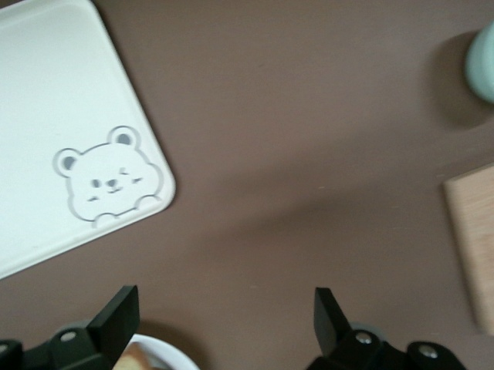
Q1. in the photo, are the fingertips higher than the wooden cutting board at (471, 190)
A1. no

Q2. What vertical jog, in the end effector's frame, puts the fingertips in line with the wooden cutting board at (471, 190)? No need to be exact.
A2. up: 3 centimeters

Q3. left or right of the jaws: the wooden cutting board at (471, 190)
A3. right

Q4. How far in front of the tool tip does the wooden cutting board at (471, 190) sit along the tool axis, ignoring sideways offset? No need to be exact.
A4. 23 centimeters

